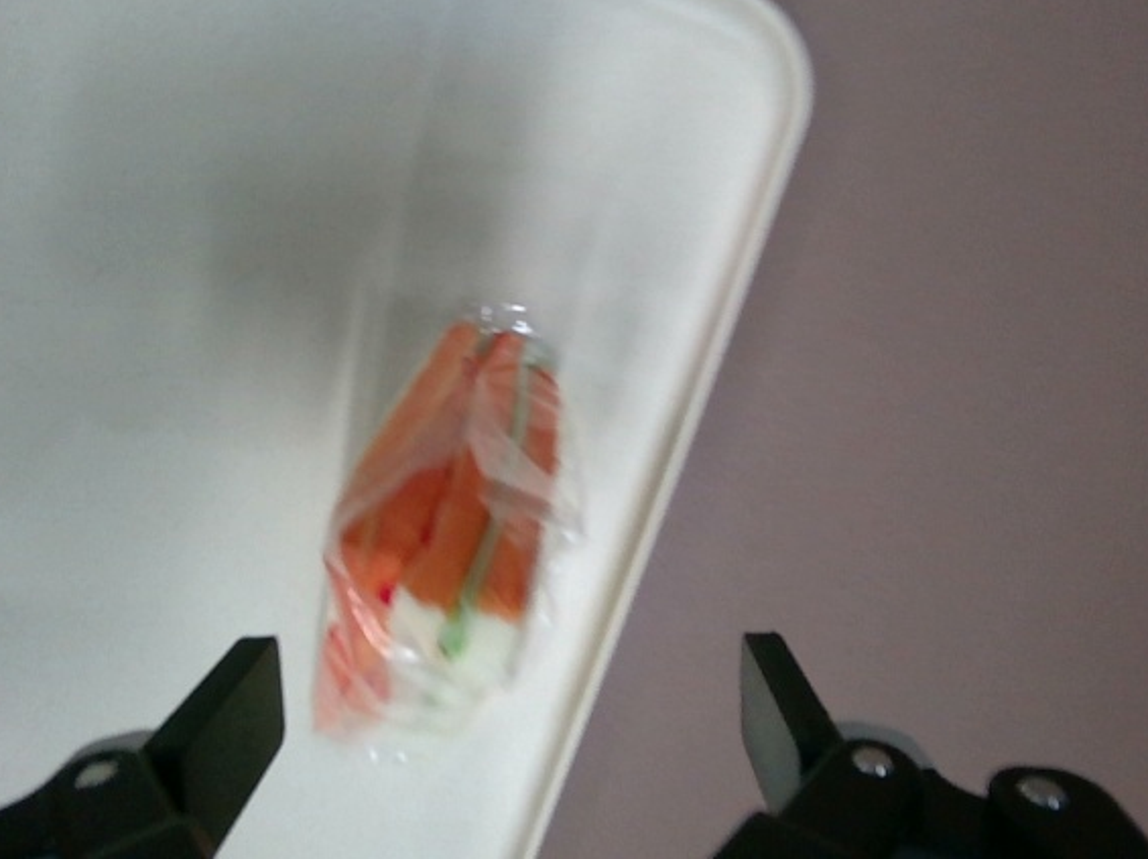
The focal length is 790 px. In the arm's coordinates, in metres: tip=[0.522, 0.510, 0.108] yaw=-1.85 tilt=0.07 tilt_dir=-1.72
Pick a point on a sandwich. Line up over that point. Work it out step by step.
Sandwich: at (456, 535)
Spot straight below the gripper: (518, 561)
Error right in the picture: about -0.015 m
Error up in the picture: about 0.009 m
Picture right, in the arm's axes = (cos(yaw), sin(yaw)) = (cos(-1.85), sin(-1.85)) = (-0.276, -0.961)
Picture up, in the arm's axes = (-sin(yaw), cos(yaw)) = (0.961, -0.276)
Move = error right * picture right + error up * picture up = -0.015 * (-0.276, -0.961) + 0.009 * (0.961, -0.276) = (0.013, 0.012) m
Goal = tip + move = (0.522, 0.510) + (0.013, 0.012) = (0.535, 0.522) m
Length of the move = sqrt(0.013^2 + 0.012^2) = 0.018 m
Lined up already (within 0.02 m)? 0.018 < 0.02, so yes
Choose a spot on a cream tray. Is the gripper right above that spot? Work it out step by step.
Cream tray: at (153, 189)
Spot straight below the gripper: (518, 561)
Error right in the picture: about -0.112 m
Error up in the picture: about 0.102 m
Picture right, in the arm's axes = (cos(yaw), sin(yaw)) = (cos(-1.85), sin(-1.85)) = (-0.276, -0.961)
Picture up, in the arm's axes = (-sin(yaw), cos(yaw)) = (0.961, -0.276)
Move = error right * picture right + error up * picture up = -0.112 * (-0.276, -0.961) + 0.102 * (0.961, -0.276) = (0.129, 0.079) m
Goal = tip + move = (0.522, 0.510) + (0.129, 0.079) = (0.651, 0.589) m
Length of the move = sqrt(0.129^2 + 0.079^2) = 0.151 m
Lined up (within 0.02 m)? 0.151 >= 0.02, so no
